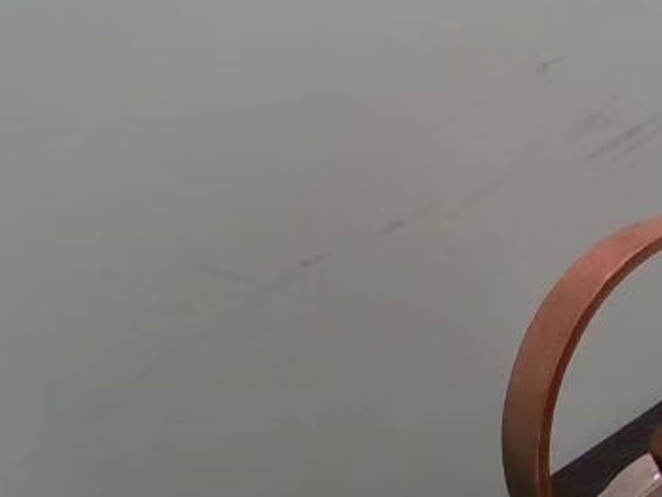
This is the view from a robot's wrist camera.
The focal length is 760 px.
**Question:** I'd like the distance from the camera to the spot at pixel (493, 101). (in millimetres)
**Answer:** Approx. 413 millimetres

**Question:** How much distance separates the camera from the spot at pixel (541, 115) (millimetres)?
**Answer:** Approx. 418 millimetres

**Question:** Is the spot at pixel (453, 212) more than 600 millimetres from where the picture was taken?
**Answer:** No

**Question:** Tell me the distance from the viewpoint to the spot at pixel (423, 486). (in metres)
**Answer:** Approx. 0.453 metres

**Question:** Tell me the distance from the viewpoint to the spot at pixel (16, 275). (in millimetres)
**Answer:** Approx. 402 millimetres

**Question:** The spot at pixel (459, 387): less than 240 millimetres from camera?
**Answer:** No

